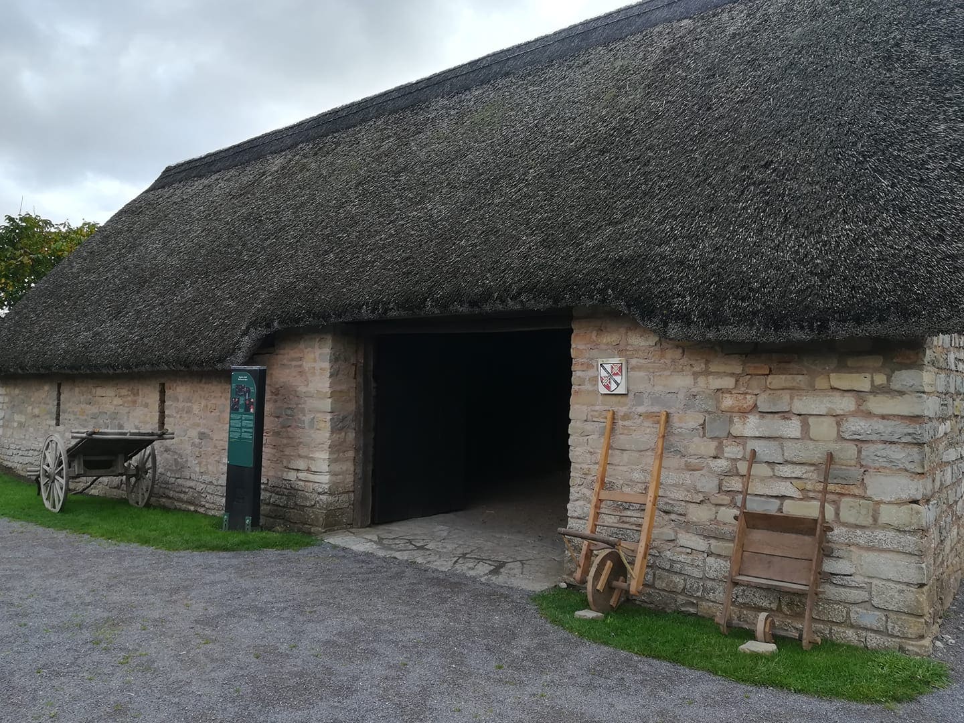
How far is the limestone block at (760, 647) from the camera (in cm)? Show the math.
Edges: (738, 647), (777, 650)
Real span ≈ 23.0 cm
Span in pixels = sqrt((777 - 738)^2 + (650 - 647)^2) = 39 px
Focal length ≈ 710 px
Depth = focal length * real span / span in pixels = 710 * 23.0 / 39 = 418.7 cm
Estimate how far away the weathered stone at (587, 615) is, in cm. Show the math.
Edges: (573, 614), (604, 615)
Real span ≈ 20.5 cm
Span in pixels = sqrt((604 - 573)^2 + (615 - 614)^2) = 31 px
Depth = focal length * real span / span in pixels = 710 * 20.5 / 31 = 469.5 cm
